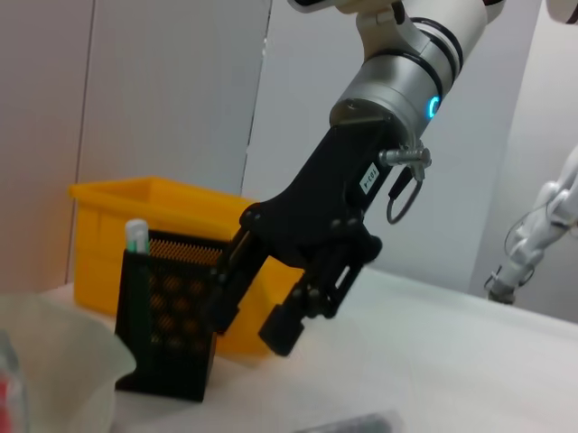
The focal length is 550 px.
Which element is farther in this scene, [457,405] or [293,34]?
[293,34]

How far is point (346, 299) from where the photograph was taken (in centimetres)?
70.0

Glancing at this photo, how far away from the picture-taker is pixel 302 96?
90.2 cm

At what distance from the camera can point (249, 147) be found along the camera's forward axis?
37.04 inches

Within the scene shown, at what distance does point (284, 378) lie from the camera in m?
0.47

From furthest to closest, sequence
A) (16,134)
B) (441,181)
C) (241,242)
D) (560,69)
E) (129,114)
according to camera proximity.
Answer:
(560,69), (441,181), (129,114), (16,134), (241,242)

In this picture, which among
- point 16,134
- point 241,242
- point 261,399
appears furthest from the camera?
point 16,134

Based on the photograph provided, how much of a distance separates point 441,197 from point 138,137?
18.43 inches

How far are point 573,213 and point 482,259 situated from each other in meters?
0.74

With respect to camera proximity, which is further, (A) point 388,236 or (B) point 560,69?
(B) point 560,69

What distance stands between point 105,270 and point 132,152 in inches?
7.04

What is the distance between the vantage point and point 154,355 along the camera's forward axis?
0.40 m

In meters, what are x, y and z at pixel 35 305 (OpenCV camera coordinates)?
(-0.179, 0.063, 0.402)

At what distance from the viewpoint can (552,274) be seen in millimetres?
2454

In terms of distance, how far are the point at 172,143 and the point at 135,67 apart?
12.8 centimetres

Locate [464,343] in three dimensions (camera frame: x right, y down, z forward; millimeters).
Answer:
(205, 141, 627)

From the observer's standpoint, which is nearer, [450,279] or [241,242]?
[241,242]

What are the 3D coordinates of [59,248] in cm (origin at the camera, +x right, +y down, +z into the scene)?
(-23.1, 3.1, 57.2)

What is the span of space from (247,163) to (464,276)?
40.0 cm

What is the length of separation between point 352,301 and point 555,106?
203.6 cm

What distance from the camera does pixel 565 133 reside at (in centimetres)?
234.0

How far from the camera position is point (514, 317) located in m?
0.75

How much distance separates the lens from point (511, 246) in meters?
2.03
